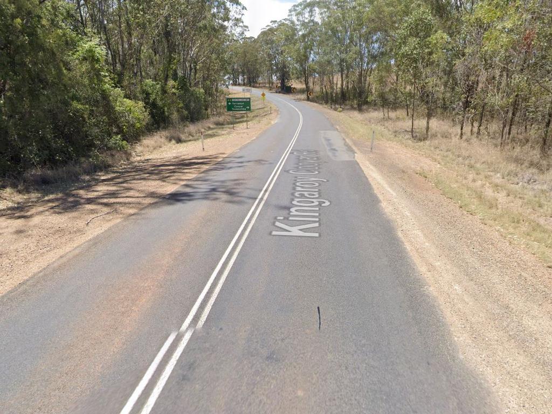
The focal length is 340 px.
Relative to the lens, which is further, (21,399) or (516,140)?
(516,140)

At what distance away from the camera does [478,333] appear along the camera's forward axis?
14.9ft

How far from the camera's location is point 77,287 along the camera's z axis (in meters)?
5.62

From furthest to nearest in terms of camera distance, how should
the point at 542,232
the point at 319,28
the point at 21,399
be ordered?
the point at 319,28 → the point at 542,232 → the point at 21,399

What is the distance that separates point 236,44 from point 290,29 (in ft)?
71.6

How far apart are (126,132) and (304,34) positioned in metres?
51.0

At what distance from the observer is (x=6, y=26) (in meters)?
12.0

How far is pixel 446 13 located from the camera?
29797mm

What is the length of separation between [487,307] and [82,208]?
10234 millimetres

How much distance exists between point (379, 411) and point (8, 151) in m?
16.0

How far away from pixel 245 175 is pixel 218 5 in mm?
30830

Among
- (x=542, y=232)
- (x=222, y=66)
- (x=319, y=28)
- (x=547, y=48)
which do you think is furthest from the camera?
(x=319, y=28)

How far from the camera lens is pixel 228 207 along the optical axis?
31.9 feet

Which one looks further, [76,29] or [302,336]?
[76,29]

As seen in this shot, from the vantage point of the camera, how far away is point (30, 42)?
1268cm

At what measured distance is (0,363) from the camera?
159 inches

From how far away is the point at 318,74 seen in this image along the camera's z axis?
6594 cm

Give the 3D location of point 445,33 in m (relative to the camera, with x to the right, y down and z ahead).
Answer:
(12.41, -12.69, 24.95)

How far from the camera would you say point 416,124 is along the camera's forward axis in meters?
31.5

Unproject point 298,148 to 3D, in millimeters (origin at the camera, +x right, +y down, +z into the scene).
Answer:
(1373, -3505, 20422)

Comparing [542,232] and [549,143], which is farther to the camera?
[549,143]

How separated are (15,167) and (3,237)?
294 inches

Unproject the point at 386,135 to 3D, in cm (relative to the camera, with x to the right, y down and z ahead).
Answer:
(907, -589, 2789)
